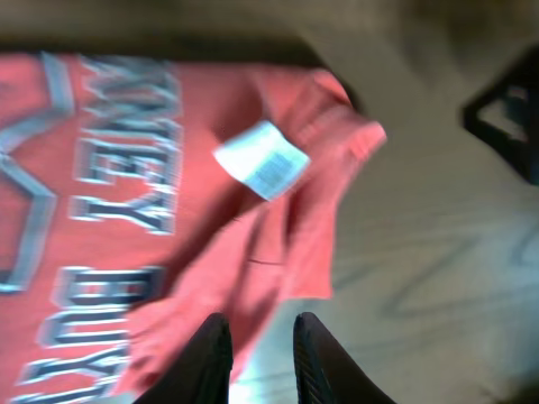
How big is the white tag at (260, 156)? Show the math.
True span ≈ 3.8 cm
Edge pixels: (237, 136), (291, 185)
Span in the image = √((291 − 237)² + (185 − 136)²) = 73 px
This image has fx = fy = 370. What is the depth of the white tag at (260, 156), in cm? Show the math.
Depth = focal length × true span ÷ span in the image = 370 × 3.8 ÷ 73 = 19.3 cm
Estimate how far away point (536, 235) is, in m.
0.344
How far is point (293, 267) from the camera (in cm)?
21.9
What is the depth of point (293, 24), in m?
0.247
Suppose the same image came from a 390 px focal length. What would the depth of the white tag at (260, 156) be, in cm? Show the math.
Depth = focal length × true span ÷ span in the image = 390 × 3.8 ÷ 73 = 20.3 cm
